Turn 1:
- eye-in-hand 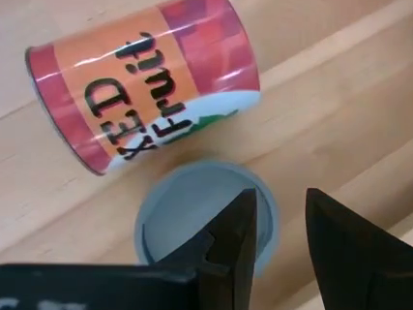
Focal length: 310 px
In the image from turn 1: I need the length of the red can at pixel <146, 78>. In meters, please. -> 0.084
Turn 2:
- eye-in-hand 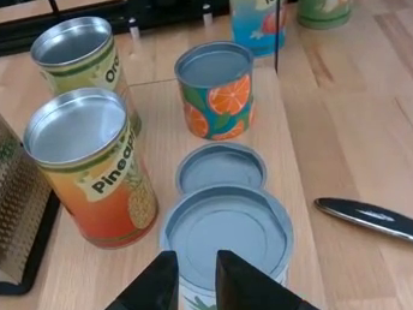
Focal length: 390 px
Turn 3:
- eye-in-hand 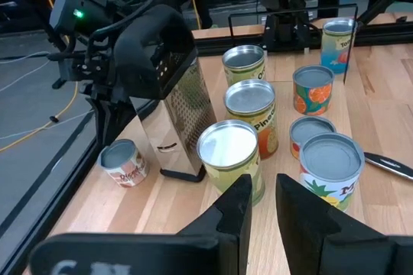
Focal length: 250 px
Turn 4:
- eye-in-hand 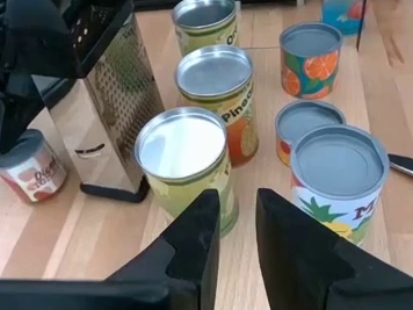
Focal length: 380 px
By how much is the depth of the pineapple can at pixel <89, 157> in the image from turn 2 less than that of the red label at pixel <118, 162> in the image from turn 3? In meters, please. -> 0.183
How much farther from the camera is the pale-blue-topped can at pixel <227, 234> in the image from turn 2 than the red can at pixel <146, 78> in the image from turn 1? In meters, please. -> 0.074
